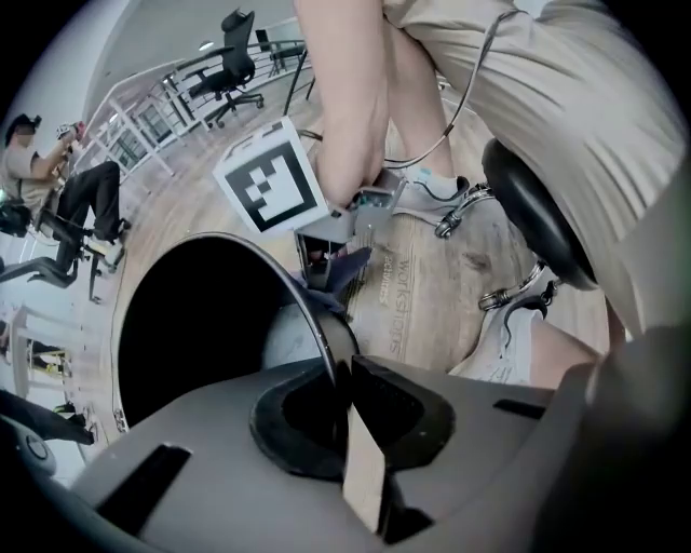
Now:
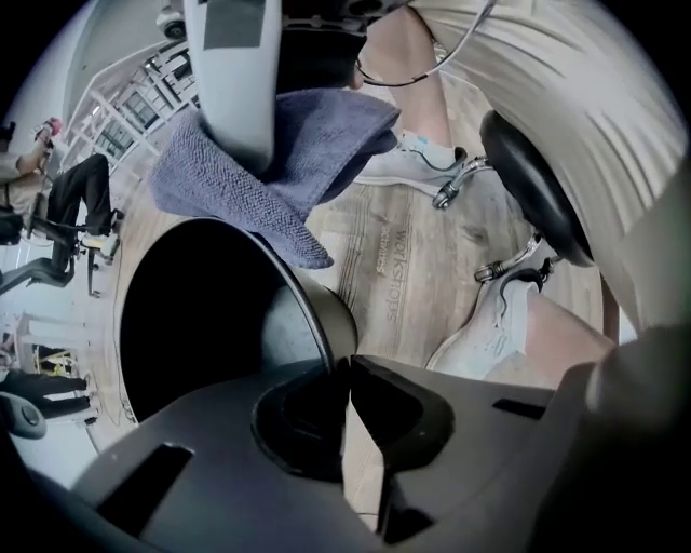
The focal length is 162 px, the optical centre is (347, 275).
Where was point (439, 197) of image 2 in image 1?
[442, 226]
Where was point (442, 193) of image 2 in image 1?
[444, 223]
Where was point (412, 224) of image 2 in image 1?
[416, 253]
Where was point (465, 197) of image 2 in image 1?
[468, 225]
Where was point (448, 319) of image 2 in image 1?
[452, 349]
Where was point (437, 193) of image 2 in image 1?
[440, 223]
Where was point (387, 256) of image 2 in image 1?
[390, 286]
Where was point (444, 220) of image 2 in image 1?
[447, 249]
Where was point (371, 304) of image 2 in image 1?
[374, 335]
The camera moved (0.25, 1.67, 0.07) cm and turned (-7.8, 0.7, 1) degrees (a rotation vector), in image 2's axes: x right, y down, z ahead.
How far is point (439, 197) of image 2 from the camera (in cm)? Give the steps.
In image 1: (442, 226)
Lens distortion: too large to triangulate
Depth by eye ≈ 32.3 cm
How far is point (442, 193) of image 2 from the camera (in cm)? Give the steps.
In image 1: (444, 223)
Lens distortion: too large to triangulate
Depth by eye ≈ 31.8 cm
